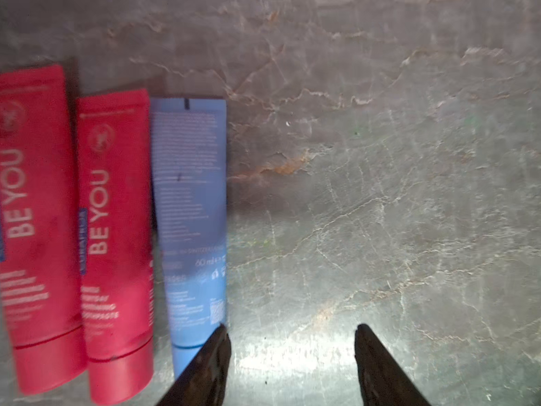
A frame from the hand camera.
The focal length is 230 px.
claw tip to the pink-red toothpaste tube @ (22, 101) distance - 17.3 cm.
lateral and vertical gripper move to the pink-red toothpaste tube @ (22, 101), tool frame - Left: 13.9 cm / up: 7.9 cm.
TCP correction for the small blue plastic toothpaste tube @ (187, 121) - Left: 6.1 cm / up: 6.8 cm.
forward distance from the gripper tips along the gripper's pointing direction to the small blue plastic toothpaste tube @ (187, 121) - 7.9 cm.
